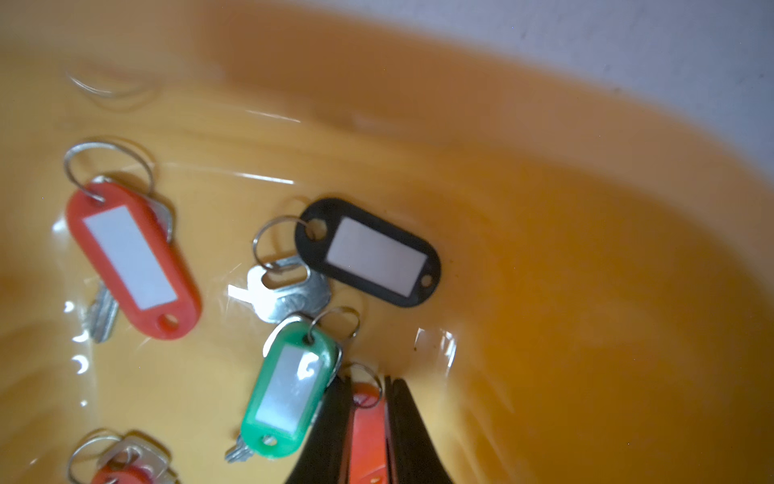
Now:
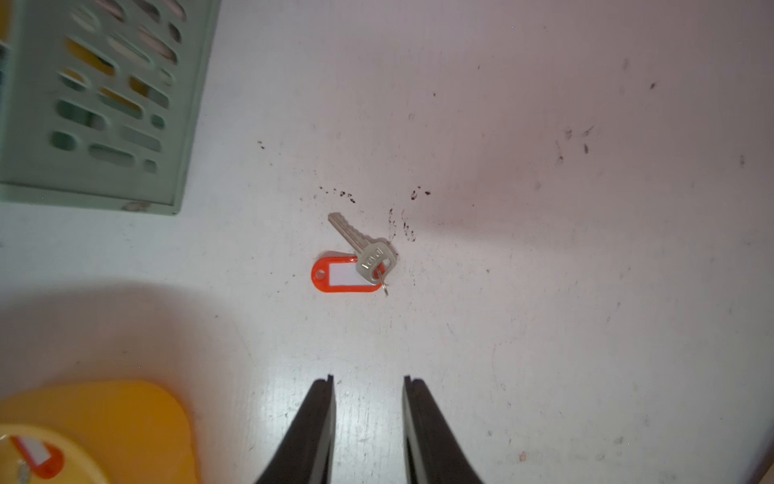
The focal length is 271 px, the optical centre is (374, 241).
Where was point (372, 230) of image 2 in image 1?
out of view
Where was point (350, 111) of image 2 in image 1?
out of view
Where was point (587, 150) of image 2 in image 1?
out of view
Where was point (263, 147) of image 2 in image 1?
out of view
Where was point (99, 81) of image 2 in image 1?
out of view
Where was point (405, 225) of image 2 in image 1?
out of view
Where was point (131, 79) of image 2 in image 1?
out of view
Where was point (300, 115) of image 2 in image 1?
out of view
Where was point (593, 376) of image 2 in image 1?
out of view
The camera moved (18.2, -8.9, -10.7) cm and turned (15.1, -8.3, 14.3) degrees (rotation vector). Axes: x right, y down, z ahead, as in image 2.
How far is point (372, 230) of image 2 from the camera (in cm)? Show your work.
In image 1: out of view, so can't triangulate
Depth: about 18.2 cm
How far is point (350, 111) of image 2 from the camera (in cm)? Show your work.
In image 1: out of view, so can't triangulate
Depth: about 18.0 cm
